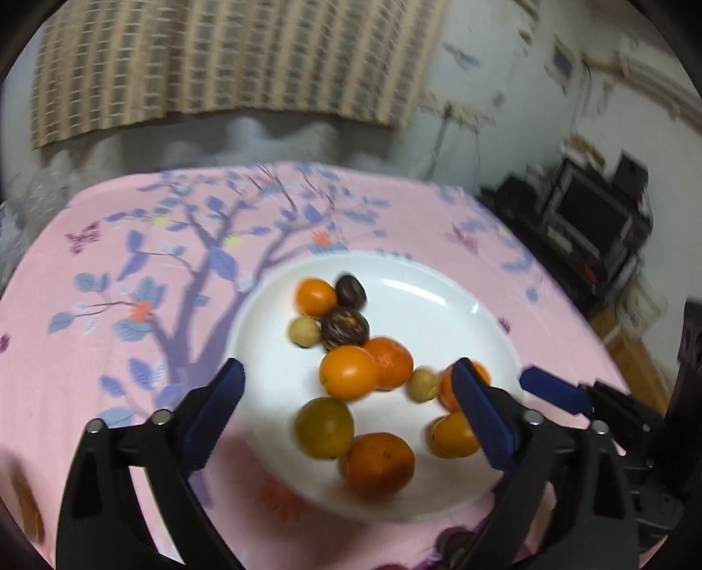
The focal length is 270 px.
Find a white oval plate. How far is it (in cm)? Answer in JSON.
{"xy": [415, 305], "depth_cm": 28.2}
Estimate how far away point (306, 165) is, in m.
0.48
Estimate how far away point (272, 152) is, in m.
0.83
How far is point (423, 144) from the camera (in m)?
0.96
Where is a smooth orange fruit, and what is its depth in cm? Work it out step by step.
Pixel: (349, 368)
Opposite edges: (323, 386), (373, 359)
Size in the image = sqrt((373 - 323)^2 + (386 - 359)^2) = 57 px
Physical size: about 3.5 cm
Distance from the camera = focal length * physical size / size in the image = 270 * 3.5 / 57 = 16.6 cm
